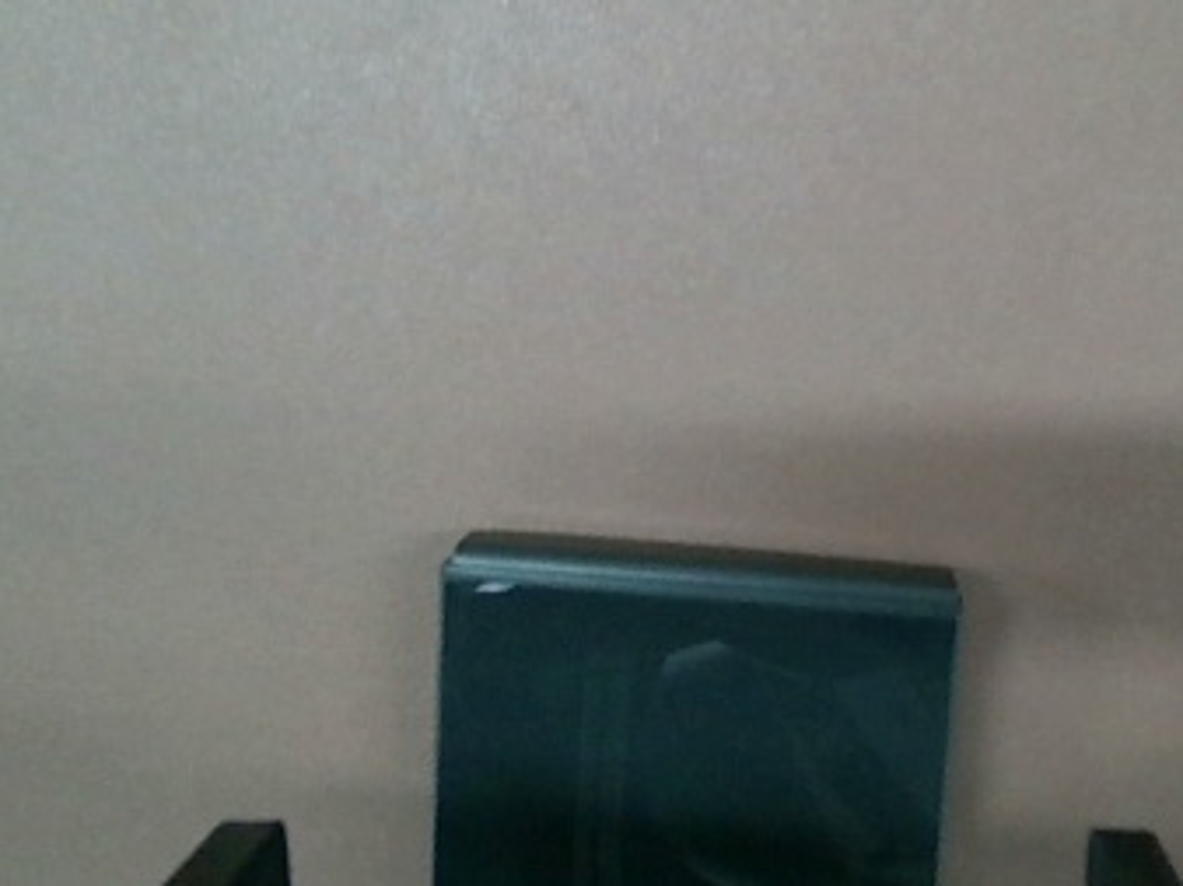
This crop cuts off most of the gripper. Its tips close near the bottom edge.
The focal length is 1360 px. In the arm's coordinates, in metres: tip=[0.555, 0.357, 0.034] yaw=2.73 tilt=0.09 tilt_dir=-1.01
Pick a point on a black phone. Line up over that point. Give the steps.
Black phone: at (694, 751)
Spot straight below the gripper: (724, 785)
Error right in the image ≈ -0.004 m
Error up in the image ≈ 0.005 m
Image right, in the arm's axes = (cos(yaw), sin(yaw)) = (cos(2.73), sin(2.73)) = (-0.916, 0.400)
Image up, in the arm's axes = (-sin(yaw), cos(yaw)) = (-0.400, -0.916)
Move = error right × image right + error up × image up = -0.004 × (-0.916, 0.400) + 0.005 × (-0.400, -0.916) = (0.002, -0.006) m
Target = tip + move = (0.555, 0.357) + (0.002, -0.006) = (0.557, 0.351) m
Length of the move = √(0.002² + (-0.006)²) = 0.006 m
Lined up before moving (within 0.02 m)? 0.006 < 0.02, so yes
